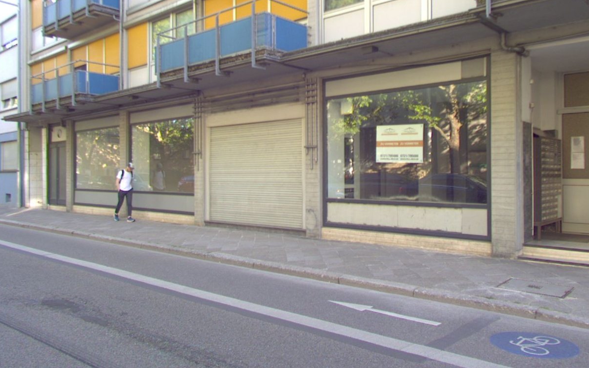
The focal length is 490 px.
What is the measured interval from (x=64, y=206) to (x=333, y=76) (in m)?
13.3

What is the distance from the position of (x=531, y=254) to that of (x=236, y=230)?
6.83 m

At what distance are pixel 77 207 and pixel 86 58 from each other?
5.34 m

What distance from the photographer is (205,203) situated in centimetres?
1309

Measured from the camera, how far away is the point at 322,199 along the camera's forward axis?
10.5m

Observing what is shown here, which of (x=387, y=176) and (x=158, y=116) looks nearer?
(x=158, y=116)

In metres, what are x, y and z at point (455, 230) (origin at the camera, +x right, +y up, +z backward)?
(2.80, -0.78, -8.52)

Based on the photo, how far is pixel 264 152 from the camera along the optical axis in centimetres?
1163

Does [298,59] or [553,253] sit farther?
[298,59]

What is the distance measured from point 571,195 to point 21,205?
21.2m

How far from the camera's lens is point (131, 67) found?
15618 millimetres

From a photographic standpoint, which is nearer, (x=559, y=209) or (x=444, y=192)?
(x=559, y=209)

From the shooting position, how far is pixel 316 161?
1042 cm

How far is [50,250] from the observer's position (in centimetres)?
1051

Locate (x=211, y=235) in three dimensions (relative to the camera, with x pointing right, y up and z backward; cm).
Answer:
(-199, -119, -1185)

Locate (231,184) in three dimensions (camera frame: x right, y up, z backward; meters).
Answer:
(-1.61, -0.01, -12.49)

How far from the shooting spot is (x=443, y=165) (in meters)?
14.9

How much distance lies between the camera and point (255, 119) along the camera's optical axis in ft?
38.7

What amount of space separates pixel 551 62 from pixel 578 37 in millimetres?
1649

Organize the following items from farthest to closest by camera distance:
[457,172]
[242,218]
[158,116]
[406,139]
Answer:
[457,172] → [158,116] → [242,218] → [406,139]

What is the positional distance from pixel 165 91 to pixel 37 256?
519 centimetres

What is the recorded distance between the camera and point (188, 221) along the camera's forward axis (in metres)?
13.6

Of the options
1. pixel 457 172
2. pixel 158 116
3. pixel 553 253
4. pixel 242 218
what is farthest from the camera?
pixel 457 172
